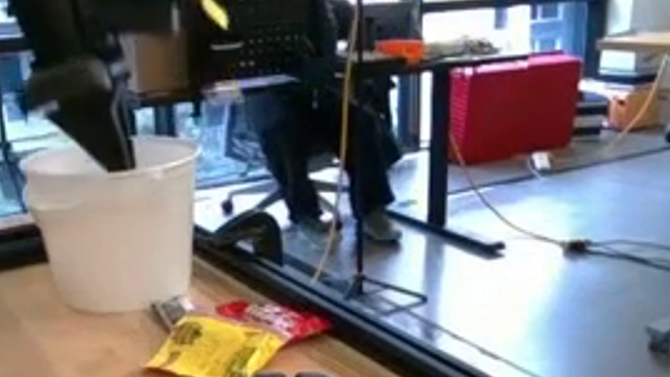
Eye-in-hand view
From the lens, the spot at pixel (291, 8) is about 2.6 m away.
Comparing the spot at pixel (283, 278) with the spot at pixel (448, 71), the nearer to the camera is the spot at pixel (283, 278).
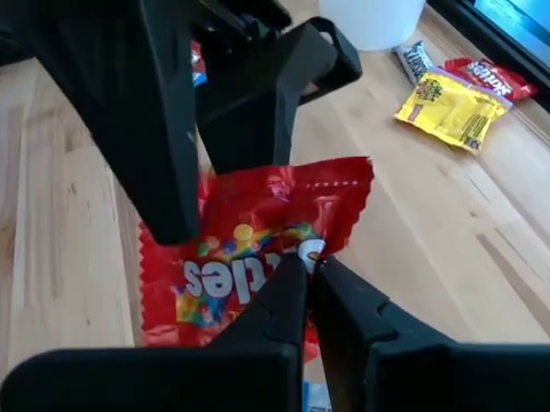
From the lens, the spot at pixel (232, 195) is about 0.1 m away.
Comparing the spot at pixel (209, 112) with the spot at pixel (6, 329), the nearer to the camera is the spot at pixel (209, 112).
